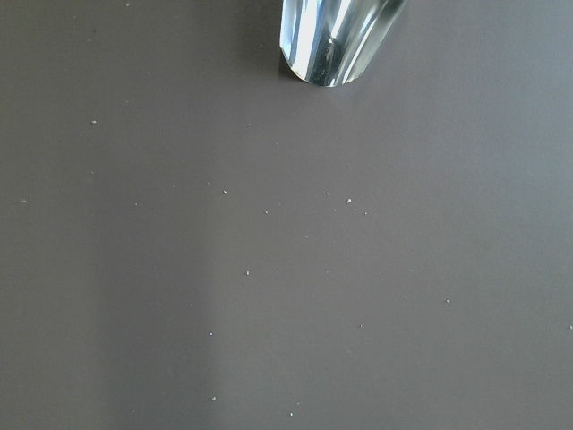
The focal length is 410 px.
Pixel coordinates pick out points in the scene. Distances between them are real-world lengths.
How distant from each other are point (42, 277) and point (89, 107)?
0.468 ft

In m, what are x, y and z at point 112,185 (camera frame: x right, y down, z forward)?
(-0.141, -0.022, 0.333)

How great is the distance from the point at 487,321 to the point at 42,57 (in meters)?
0.42

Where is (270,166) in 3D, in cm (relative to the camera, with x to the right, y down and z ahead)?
(-1.4, -3.9, 33.8)

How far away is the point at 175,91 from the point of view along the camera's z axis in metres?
0.33

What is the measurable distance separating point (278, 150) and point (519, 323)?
0.25 meters

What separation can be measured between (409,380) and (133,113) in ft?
1.05

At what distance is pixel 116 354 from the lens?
0.34 m

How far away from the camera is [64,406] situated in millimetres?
344

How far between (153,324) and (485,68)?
0.34 m

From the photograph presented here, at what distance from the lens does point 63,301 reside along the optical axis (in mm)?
338

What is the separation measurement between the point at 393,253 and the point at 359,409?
13.7 centimetres

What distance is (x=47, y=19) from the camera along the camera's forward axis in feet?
1.06

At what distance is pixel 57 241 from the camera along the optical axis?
33.4cm

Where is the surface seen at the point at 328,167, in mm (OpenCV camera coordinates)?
(33, -38, 340)

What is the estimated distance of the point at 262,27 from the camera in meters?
0.33

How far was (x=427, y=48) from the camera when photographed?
33.6 cm

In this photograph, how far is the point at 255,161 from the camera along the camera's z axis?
33.7 cm
